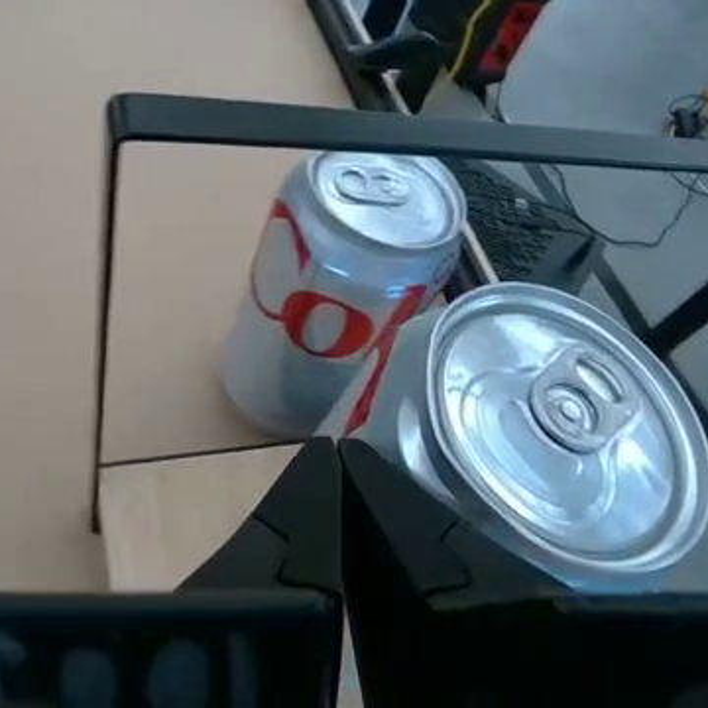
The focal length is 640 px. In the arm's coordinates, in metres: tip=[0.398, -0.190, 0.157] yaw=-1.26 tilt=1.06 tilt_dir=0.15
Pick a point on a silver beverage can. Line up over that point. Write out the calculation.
Silver beverage can: at (356, 254)
Going straight down, the gripper lands at: (192, 672)
Gap right in the image ≈ 0.023 m
Gap up in the image ≈ 0.094 m
Image right, in the arm's axes = (cos(yaw), sin(yaw)) = (cos(-1.26), sin(-1.26)) = (0.306, -0.952)
Image up, in the arm's axes = (-sin(yaw), cos(yaw)) = (0.952, 0.306)
Move = gap right * image right + gap up * image up = 0.023 * (0.306, -0.952) + 0.094 * (0.952, 0.306) = (0.097, 0.007) m
New position = tip + move = (0.398, -0.190) + (0.097, 0.007) = (0.495, -0.183) m
Distance to move = sqrt(0.097^2 + 0.007^2) = 0.097 m
Lined up before moving (within 0.02 m)? 0.097 >= 0.02, so no
